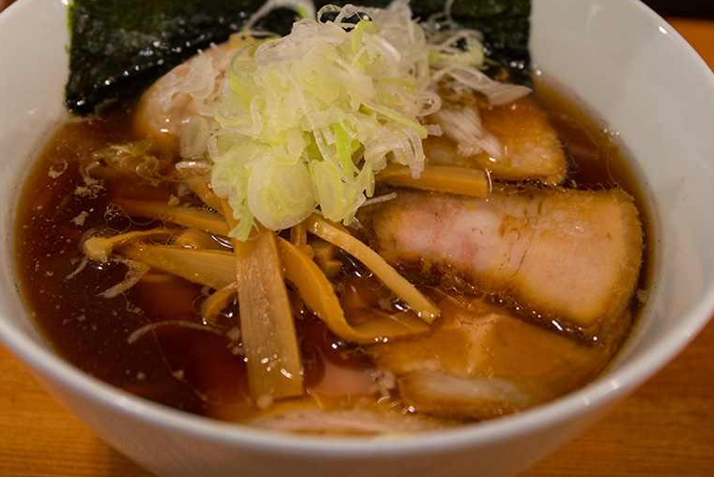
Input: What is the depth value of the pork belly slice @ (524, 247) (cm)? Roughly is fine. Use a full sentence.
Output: In this image, the depth of the pork belly slice @ (524, 247) is roughly 30 cm.
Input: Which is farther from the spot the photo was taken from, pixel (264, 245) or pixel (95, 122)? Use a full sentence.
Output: Of the pair pixel (264, 245) and pixel (95, 122), the one farther out is pixel (95, 122).
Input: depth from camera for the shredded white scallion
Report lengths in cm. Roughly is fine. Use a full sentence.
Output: The depth at the shredded white scallion is 30 cm.
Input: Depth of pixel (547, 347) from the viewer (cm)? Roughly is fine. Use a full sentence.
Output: From the viewpoint of this photo, pixel (547, 347) is 28 cm away.
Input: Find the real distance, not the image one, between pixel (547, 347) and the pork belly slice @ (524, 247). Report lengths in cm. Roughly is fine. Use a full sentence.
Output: distance from pixel (547, 347) to the pork belly slice @ (524, 247) is roughly 3 cm
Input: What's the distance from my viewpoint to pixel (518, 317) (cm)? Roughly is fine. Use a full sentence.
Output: Pixel (518, 317) appears at a camera distance of 29 cm.
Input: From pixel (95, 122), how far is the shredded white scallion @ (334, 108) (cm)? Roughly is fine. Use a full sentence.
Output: Pixel (95, 122) and the shredded white scallion @ (334, 108) sit about 9 cm from each other.
